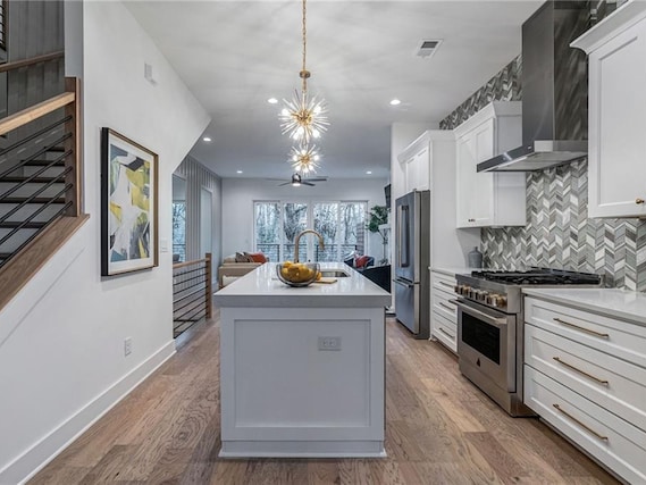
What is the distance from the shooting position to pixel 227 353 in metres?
2.07

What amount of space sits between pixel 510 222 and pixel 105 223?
3.38m

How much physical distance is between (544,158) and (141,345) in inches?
138

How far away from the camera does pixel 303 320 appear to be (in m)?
2.08

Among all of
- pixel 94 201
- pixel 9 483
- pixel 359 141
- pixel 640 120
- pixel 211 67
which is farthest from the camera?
pixel 359 141

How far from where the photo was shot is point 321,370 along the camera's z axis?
2.10 metres

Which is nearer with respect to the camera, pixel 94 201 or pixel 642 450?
pixel 642 450

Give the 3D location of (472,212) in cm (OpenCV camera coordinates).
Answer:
(158, -31, 419)

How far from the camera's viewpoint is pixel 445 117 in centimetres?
553

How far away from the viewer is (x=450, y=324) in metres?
4.03

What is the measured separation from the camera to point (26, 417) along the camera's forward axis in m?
1.87

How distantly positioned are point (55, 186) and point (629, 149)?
12.1ft

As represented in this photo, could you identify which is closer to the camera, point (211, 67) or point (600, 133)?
point (600, 133)

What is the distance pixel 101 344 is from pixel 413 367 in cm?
261

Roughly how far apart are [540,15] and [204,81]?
10.1 ft

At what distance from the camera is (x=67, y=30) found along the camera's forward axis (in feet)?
7.95

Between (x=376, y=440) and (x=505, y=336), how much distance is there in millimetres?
1196

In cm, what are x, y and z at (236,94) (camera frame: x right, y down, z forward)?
(-101, -172, 450)

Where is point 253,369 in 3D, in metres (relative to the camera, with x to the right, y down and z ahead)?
(-0.37, 0.68, 2.09)

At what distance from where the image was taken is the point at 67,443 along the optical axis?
2185mm

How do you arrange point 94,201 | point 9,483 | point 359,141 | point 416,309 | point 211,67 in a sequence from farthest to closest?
point 359,141 → point 416,309 → point 211,67 → point 94,201 → point 9,483

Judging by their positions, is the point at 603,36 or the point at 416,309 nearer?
the point at 603,36

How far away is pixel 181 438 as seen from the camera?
2296mm
